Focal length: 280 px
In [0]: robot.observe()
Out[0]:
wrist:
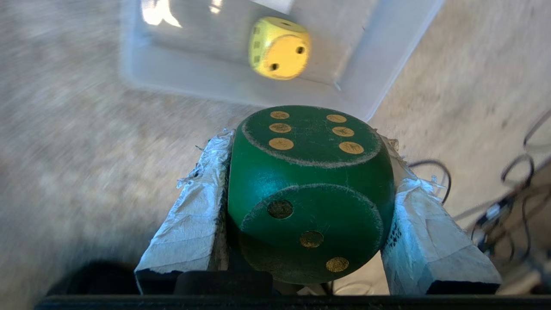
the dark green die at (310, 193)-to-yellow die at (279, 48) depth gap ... 19.3 cm.
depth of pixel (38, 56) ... 25.6 cm.
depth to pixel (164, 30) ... 27.5 cm.
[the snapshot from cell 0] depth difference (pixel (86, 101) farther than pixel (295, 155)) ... 21.2 cm.
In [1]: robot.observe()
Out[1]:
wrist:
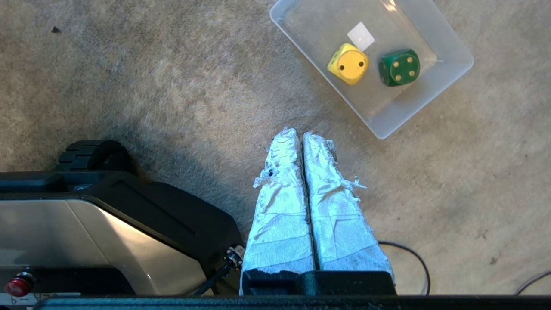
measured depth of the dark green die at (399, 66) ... 43.0 cm.
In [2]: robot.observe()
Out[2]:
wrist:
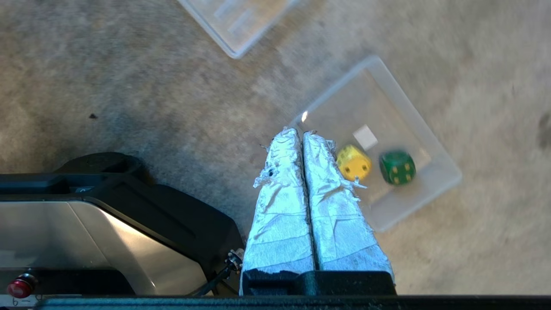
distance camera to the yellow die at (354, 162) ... 48.4 cm.
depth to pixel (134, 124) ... 52.5 cm.
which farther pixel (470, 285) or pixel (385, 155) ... Pixel (470, 285).
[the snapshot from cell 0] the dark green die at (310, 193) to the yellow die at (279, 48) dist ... 22.5 cm.
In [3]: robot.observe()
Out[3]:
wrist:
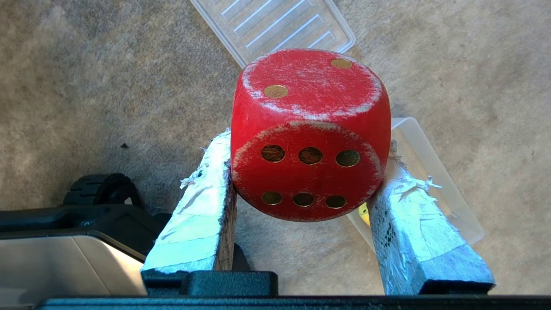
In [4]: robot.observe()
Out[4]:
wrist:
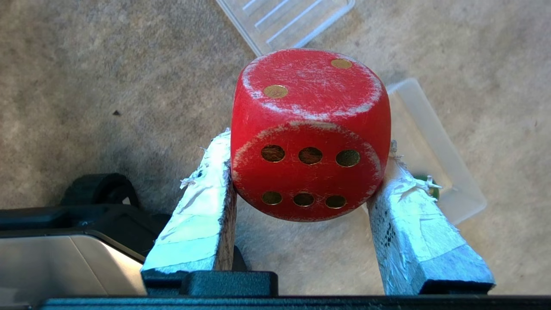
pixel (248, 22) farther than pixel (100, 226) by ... 14.3 cm.
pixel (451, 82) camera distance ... 48.6 cm.
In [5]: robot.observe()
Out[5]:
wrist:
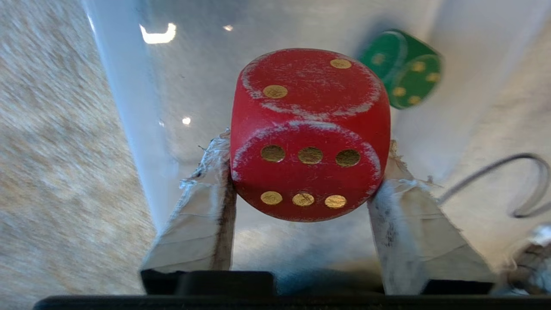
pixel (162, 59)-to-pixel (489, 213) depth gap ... 40.0 cm.
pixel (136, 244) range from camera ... 29.3 cm.
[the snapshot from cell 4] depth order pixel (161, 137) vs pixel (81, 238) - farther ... Pixel (161, 137).
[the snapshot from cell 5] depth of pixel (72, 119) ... 19.6 cm.
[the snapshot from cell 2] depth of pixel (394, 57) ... 47.4 cm.
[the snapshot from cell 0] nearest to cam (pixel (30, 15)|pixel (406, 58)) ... Pixel (30, 15).
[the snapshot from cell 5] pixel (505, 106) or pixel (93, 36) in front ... Pixel (93, 36).
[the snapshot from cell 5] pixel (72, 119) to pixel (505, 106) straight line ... 49.0 cm.
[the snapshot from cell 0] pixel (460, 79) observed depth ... 47.1 cm.
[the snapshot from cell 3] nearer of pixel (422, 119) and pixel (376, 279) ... Pixel (422, 119).
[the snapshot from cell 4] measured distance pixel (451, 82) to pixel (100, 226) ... 57.5 cm.
